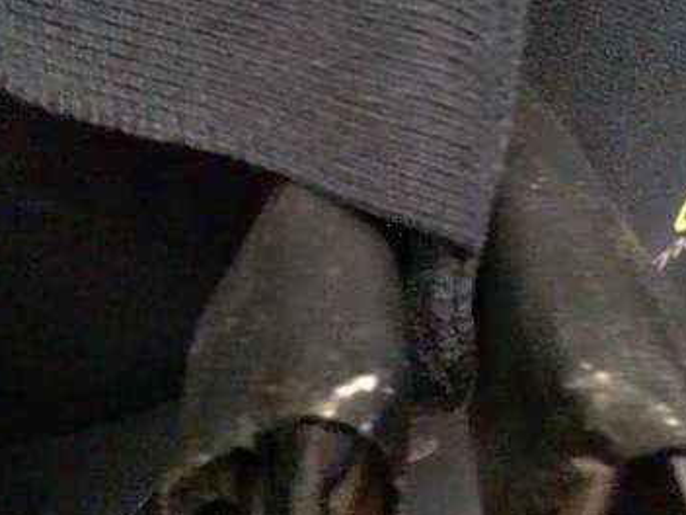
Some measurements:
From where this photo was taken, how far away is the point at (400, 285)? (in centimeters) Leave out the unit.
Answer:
6.3
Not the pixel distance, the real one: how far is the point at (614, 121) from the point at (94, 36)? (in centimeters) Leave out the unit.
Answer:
6.9
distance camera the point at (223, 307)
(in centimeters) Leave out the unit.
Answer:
6.1
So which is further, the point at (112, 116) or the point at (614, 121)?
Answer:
point at (614, 121)
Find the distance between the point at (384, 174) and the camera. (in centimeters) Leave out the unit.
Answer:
6.2
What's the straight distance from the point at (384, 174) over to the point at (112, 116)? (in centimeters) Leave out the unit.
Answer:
2.6
